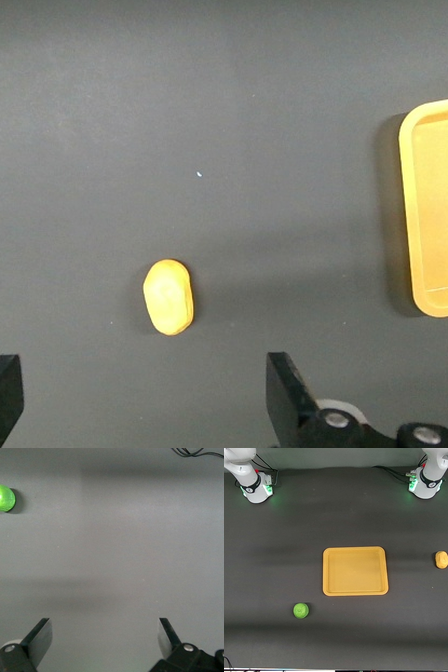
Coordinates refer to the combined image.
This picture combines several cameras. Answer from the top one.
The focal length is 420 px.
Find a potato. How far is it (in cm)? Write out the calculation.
Location: (168, 297)
Opposite edges: (163, 261), (173, 335)
Span in the image = sqrt((173 - 163)^2 + (335 - 261)^2) = 75 px
True span ≈ 9.1 cm
Depth = focal length * true span / span in the image = 420 * 9.1 / 75 = 51.0 cm
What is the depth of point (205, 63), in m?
0.500
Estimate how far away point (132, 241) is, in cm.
53.8
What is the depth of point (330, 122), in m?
0.509
